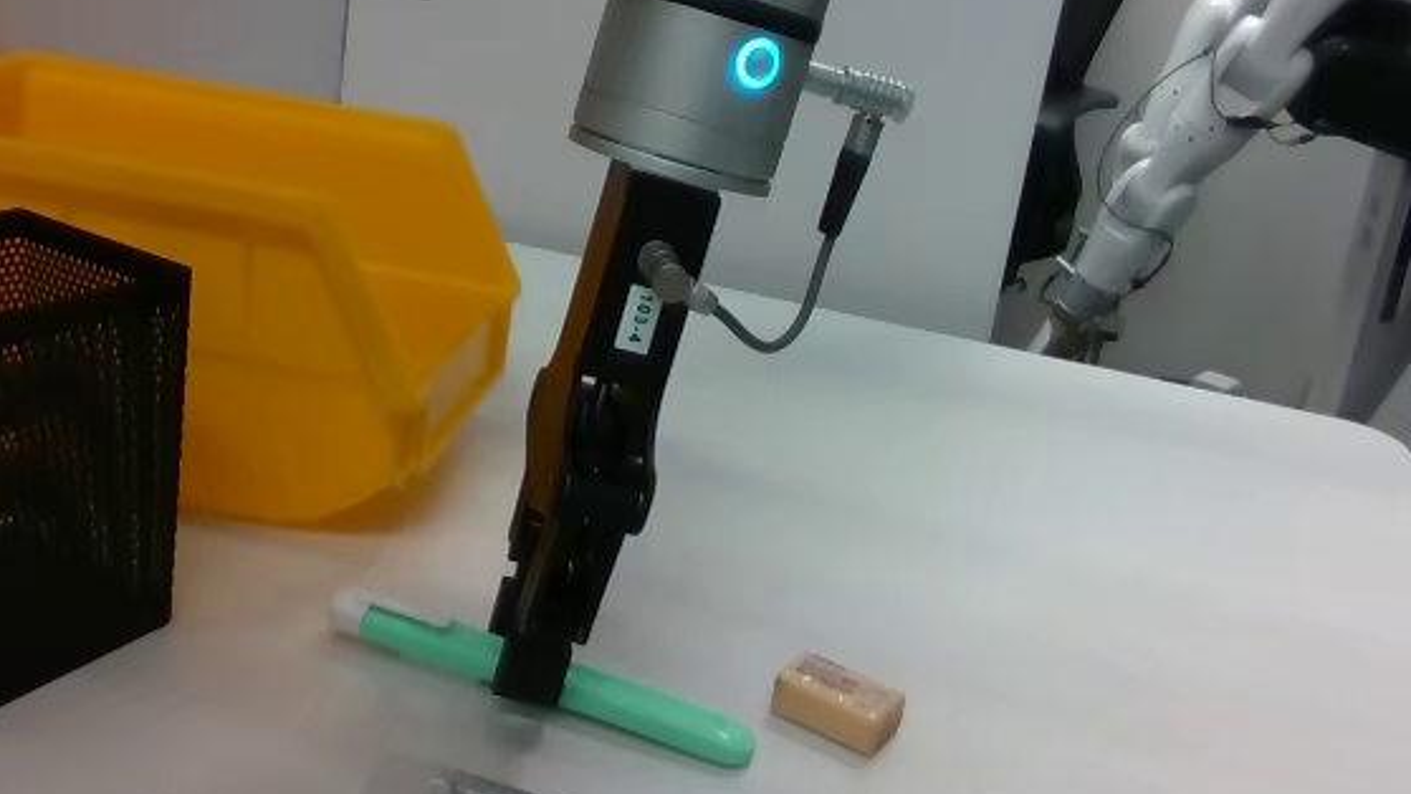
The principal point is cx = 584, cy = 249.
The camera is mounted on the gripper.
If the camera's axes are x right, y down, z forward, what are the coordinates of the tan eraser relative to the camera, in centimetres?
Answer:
(6.7, 12.7, 43.7)
